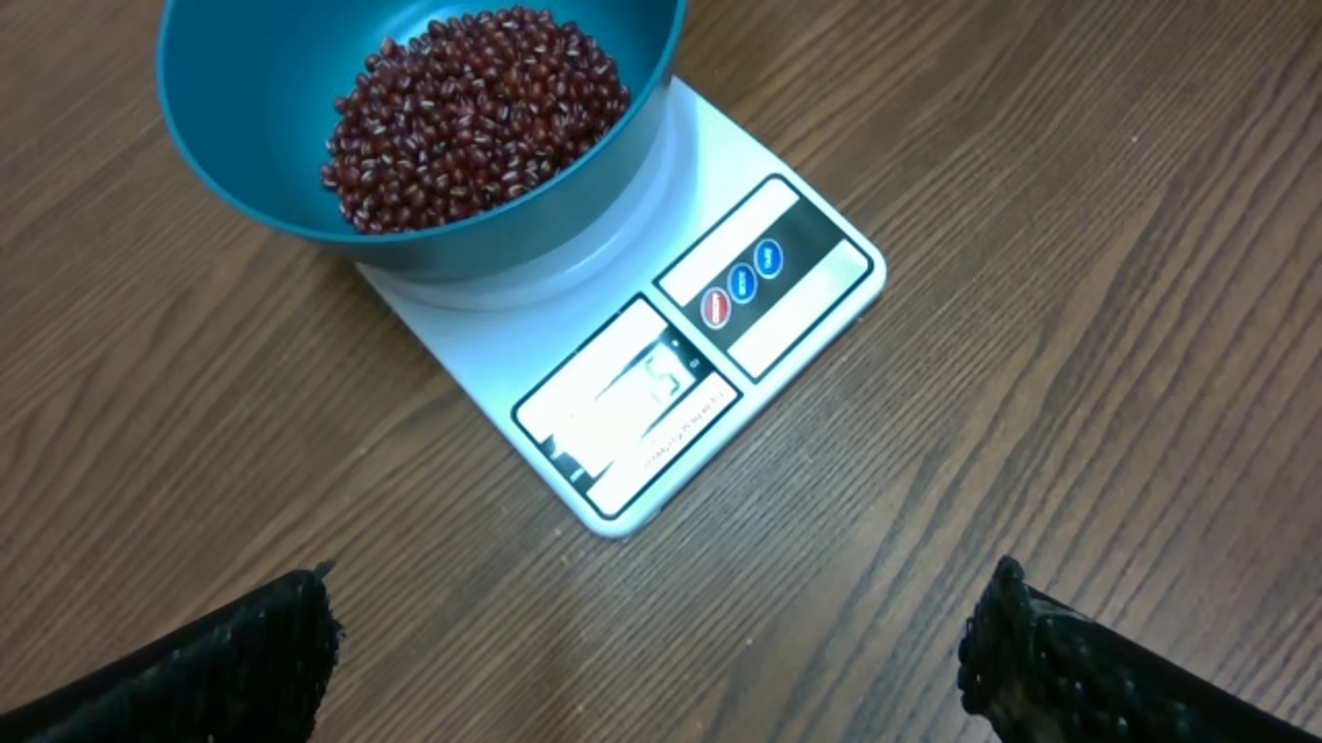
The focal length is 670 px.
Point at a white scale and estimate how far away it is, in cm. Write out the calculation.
Position in the image: (622, 349)
Edge pixels: (486, 413), (761, 145)
Apparent span = sqrt((761 - 486)**2 + (413 - 145)**2) = 384 px
True span ~ 15.1 cm
Depth = focal length * true span / apparent span = 670 * 15.1 / 384 = 26.3 cm
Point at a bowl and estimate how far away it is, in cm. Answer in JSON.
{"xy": [259, 58], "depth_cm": 23.9}
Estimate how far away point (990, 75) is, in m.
0.296
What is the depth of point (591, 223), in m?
0.232
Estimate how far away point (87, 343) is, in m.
0.298
